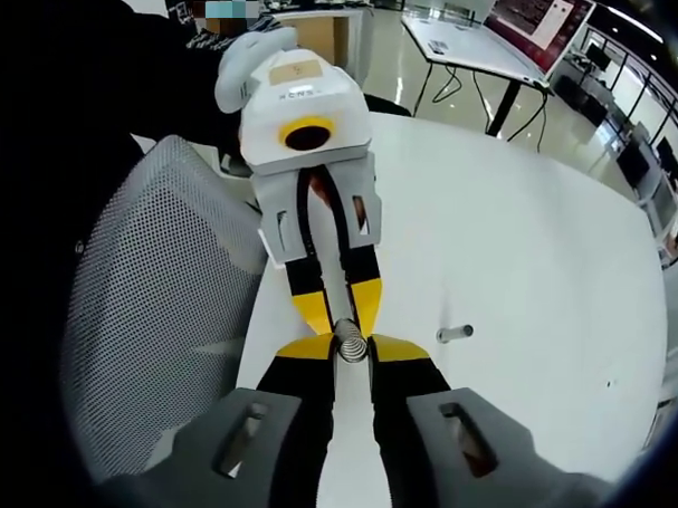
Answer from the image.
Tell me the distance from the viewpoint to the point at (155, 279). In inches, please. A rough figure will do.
6 inches.
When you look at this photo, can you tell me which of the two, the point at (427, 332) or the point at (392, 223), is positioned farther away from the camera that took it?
The point at (392, 223).
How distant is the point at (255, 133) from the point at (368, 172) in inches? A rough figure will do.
3 inches.
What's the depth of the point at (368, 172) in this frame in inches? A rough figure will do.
6 inches.
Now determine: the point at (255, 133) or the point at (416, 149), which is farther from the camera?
The point at (416, 149).
